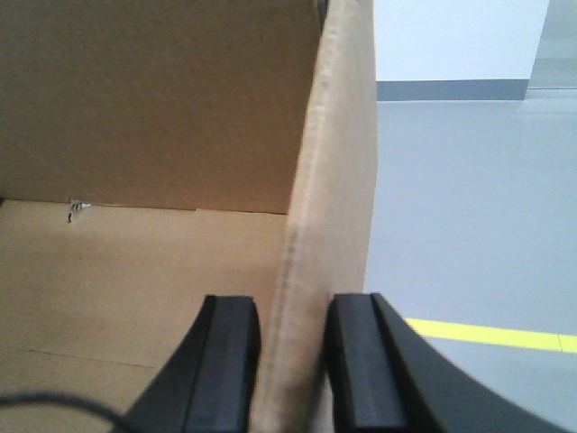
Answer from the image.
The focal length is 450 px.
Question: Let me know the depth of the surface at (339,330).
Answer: Around 3.8 inches

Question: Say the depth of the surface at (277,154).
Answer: Around 11.0 inches

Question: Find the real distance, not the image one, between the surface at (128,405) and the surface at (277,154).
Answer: Around 7.9 inches

